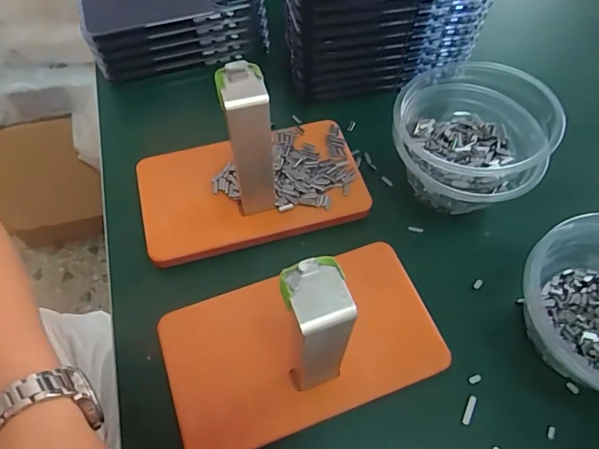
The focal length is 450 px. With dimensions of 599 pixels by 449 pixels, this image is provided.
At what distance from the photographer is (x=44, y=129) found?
2.700 ft

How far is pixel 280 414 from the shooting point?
274 mm

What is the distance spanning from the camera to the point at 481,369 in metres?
0.299

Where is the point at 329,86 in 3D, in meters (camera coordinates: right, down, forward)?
(0.027, -0.124, 0.405)

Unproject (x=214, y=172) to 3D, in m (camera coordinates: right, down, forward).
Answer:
(-0.068, -0.042, 0.363)

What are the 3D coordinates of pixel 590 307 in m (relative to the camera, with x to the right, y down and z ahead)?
(0.192, 0.055, 0.297)

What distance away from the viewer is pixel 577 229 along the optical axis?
11.71 inches

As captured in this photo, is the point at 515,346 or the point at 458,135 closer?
the point at 515,346

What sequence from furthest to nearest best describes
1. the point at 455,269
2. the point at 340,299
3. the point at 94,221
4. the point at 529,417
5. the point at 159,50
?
the point at 94,221
the point at 159,50
the point at 455,269
the point at 529,417
the point at 340,299

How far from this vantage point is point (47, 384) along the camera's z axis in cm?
20.6

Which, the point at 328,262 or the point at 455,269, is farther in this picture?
the point at 455,269

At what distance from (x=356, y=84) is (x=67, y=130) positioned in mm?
642

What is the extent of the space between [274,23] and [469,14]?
0.179 m

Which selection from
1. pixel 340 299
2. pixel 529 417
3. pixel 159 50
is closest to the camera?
pixel 340 299

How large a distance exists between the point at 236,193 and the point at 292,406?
6.40 inches

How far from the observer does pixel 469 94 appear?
0.359 metres

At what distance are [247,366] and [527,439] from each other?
0.180 meters

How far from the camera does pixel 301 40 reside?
1.189 ft

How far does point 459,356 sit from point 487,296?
0.171 feet

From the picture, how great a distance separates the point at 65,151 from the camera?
2.775 ft

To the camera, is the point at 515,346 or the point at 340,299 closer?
the point at 340,299

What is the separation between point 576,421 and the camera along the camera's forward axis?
0.924ft

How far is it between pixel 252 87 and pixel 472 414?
24.2 centimetres
